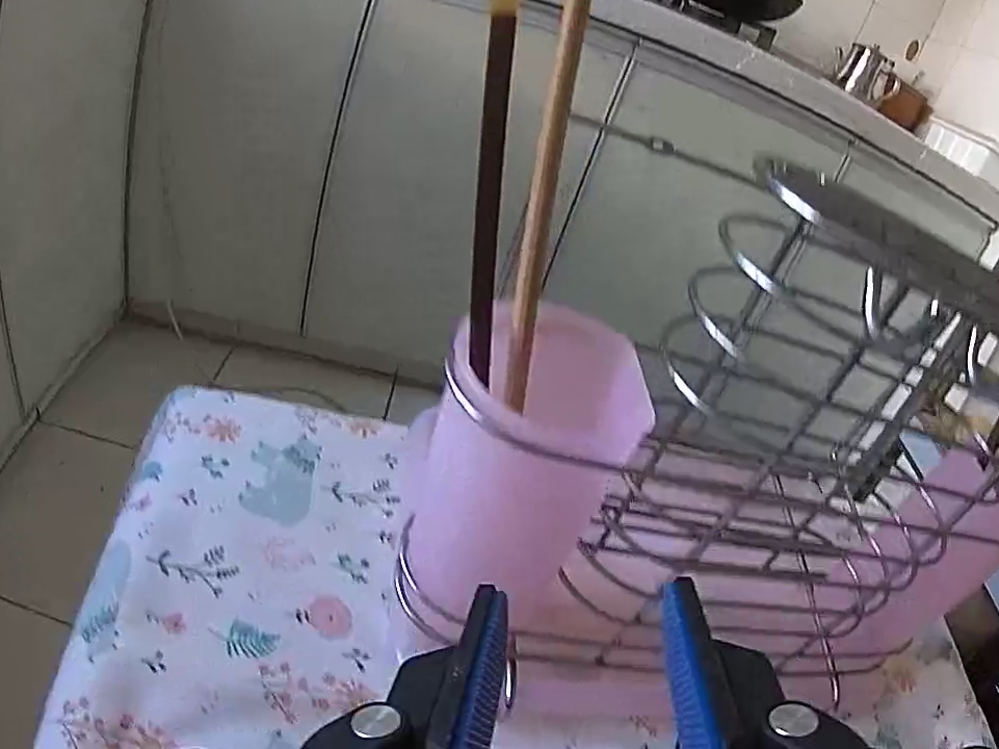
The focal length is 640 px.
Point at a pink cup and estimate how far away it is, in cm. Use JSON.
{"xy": [504, 513], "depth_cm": 18.9}
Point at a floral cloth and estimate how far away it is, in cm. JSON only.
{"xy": [238, 607], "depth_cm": 25.1}
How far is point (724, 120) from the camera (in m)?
0.90
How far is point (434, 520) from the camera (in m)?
0.21
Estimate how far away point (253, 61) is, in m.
0.76
